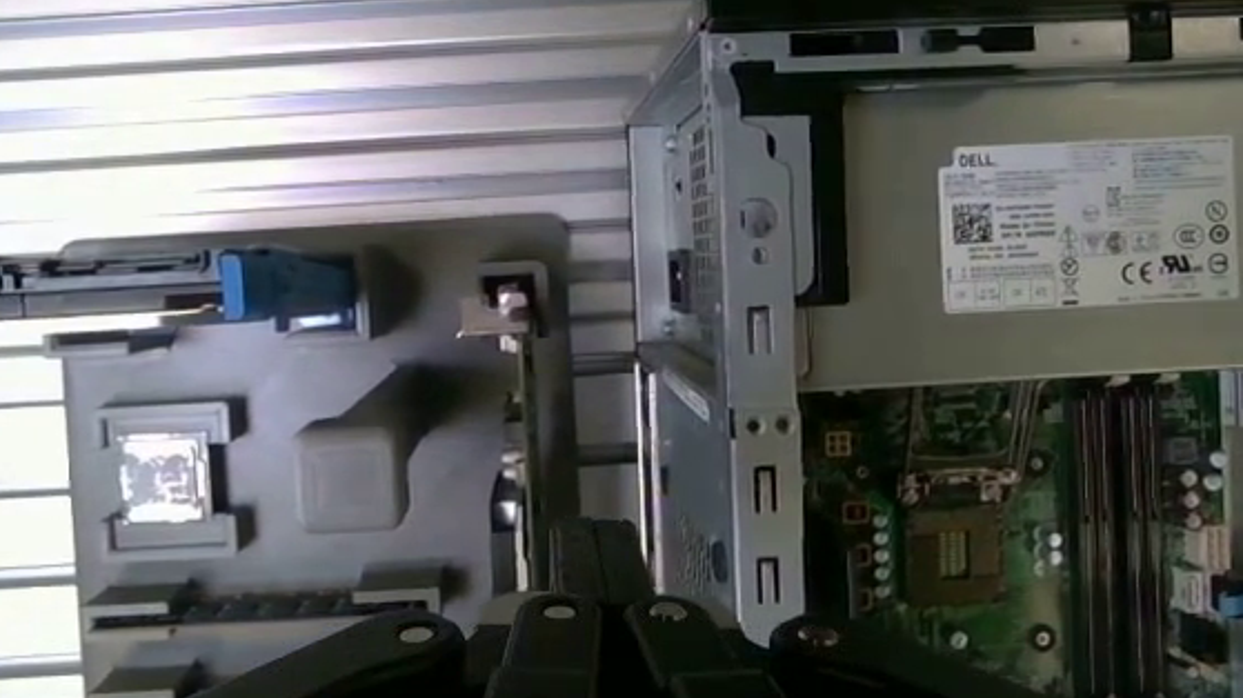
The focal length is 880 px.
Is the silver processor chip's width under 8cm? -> yes
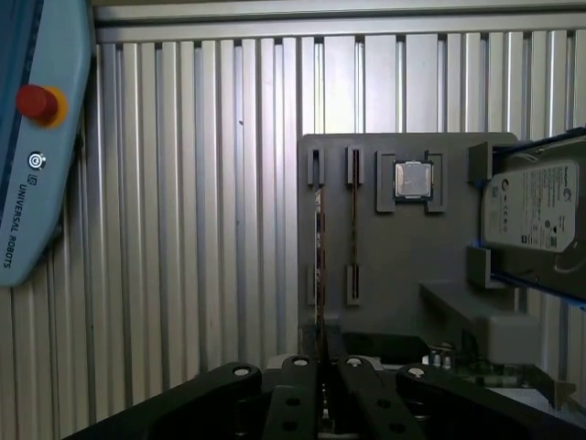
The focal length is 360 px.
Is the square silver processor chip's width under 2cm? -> no
